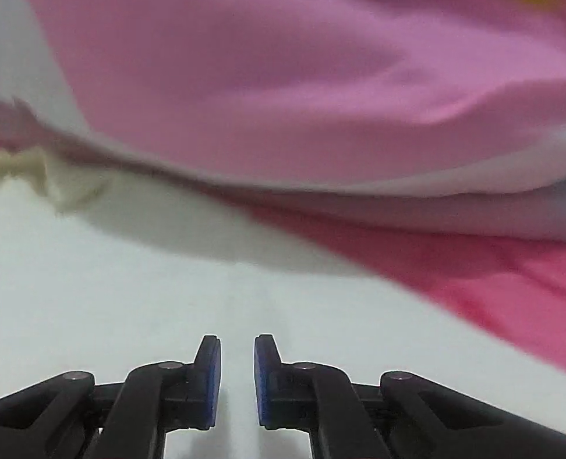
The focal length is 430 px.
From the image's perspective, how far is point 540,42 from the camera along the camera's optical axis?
176mm

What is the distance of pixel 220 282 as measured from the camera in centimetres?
21.5

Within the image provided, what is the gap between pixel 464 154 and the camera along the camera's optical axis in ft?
0.671

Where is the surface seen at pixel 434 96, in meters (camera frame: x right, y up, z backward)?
(0.064, 0.055, -0.168)

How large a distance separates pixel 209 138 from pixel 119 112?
0.047 meters

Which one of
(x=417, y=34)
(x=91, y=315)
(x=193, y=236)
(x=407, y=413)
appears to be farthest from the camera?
(x=193, y=236)

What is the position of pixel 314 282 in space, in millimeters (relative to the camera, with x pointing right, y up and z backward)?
(16, -27, -219)

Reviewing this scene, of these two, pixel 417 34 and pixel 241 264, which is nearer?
pixel 417 34

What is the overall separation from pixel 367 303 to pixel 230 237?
82mm

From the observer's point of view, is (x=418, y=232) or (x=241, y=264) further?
(x=418, y=232)

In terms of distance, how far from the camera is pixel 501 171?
224 millimetres

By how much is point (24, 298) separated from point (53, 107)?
105mm

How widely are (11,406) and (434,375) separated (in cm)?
16.9

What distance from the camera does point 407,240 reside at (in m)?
0.261

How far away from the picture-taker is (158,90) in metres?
0.176

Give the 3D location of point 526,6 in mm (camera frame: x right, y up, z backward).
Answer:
(137, 123, -190)

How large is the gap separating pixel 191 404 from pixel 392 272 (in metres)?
0.173

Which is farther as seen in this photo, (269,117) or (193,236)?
(193,236)

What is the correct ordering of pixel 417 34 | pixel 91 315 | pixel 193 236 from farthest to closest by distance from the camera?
1. pixel 193 236
2. pixel 91 315
3. pixel 417 34

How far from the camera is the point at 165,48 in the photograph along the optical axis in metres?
0.162

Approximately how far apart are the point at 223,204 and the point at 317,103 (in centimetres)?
10.5

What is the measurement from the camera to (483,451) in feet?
0.198

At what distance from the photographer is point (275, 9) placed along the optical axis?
15.3 cm
